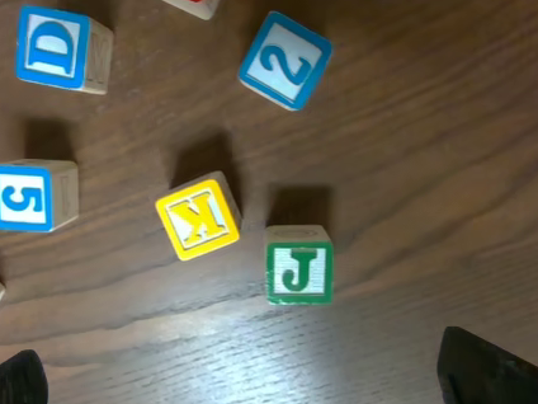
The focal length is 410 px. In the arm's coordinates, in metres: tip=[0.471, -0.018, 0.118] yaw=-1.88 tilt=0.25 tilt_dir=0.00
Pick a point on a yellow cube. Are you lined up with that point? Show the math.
Yellow cube: pixel (199, 212)
Spot straight below the gripper: (247, 244)
Gap right in the image ~ -0.021 m
Gap up in the image ~ 0.022 m
Image right, in the arm's axes = (cos(yaw), sin(yaw)) = (cos(-1.88), sin(-1.88)) = (-0.304, -0.953)
Image up, in the arm's axes = (-sin(yaw), cos(yaw)) = (0.953, -0.304)
Move = gap right * image right + gap up * image up = -0.021 * (-0.304, -0.953) + 0.022 * (0.953, -0.304) = (0.027, 0.013) m
New position = tip + move = (0.471, -0.018) + (0.027, 0.013) = (0.498, -0.005) m
Distance to move = sqrt(0.027**2 + 0.013**2) = 0.030 m
Lined up (within 0.02 m)? 0.030 >= 0.02, so no
